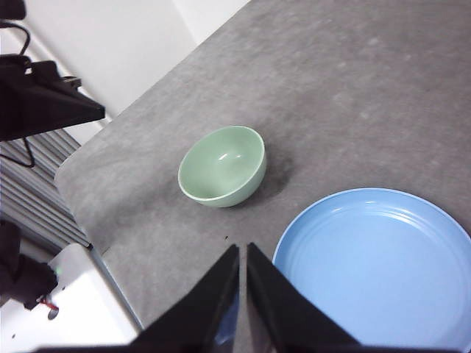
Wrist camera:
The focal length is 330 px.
Question: If this photo were flipped vertically, which side would the plate seen at (377, 257) be on, left or right?
Answer: right

Question: In a 1x2 grid whose cells are indexed by decreasing x, which cell contains the plate seen at (377, 257), column 0 or column 1?
Answer: column 0

